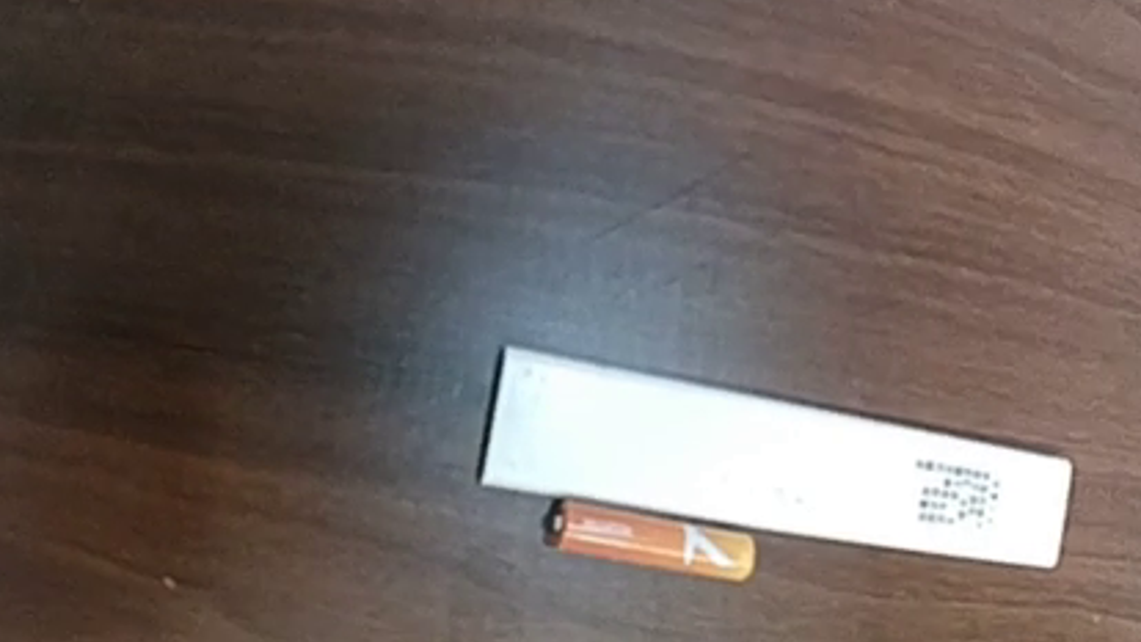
The width across the white strip at (580, 431) works out to 29 millimeters.
The actual distance between the white strip at (580, 431) and the tiny orange battery at (580, 527) is close to 20 millimeters.
